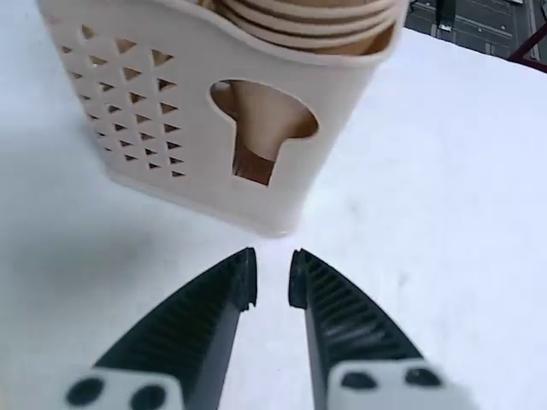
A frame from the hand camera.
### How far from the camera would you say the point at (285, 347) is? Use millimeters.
238 millimeters.

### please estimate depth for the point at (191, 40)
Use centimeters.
14.7 centimeters.

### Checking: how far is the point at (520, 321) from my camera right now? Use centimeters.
27.2 centimeters.

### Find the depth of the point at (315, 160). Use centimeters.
19.8 centimeters.

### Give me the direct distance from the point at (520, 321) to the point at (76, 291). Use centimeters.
29.5 centimeters.

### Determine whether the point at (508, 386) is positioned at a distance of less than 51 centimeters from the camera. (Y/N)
Y.

